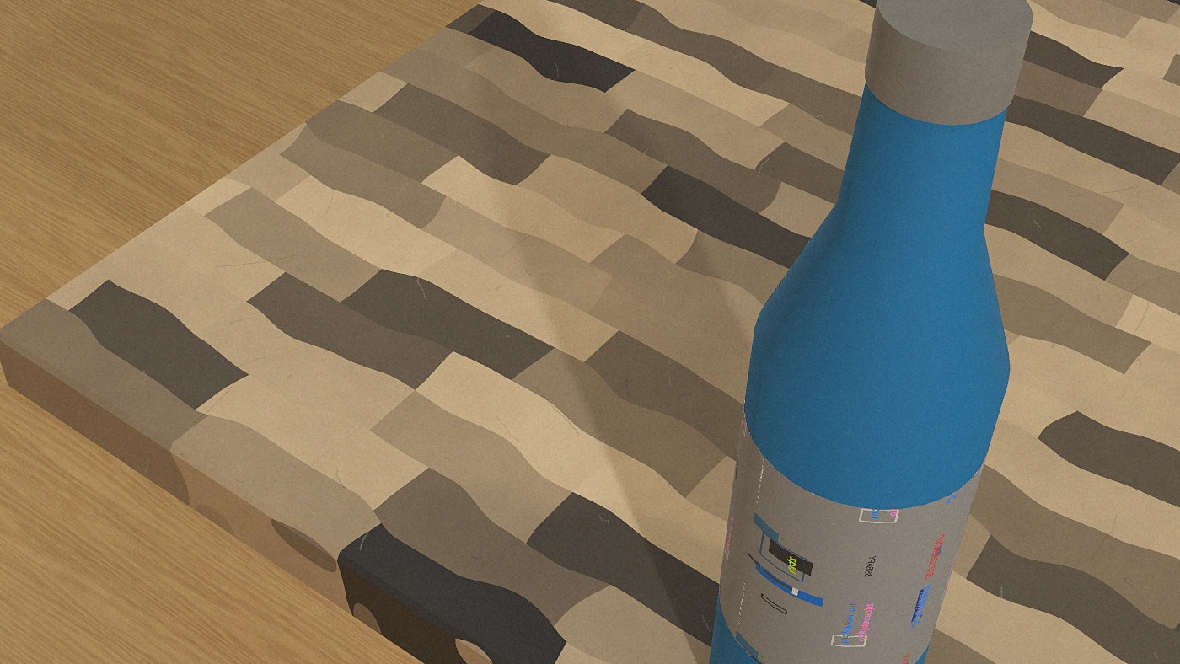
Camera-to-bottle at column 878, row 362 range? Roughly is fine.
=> Around 34 cm
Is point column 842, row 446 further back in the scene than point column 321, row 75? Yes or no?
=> No
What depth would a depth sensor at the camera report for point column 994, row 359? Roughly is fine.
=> Around 35 cm
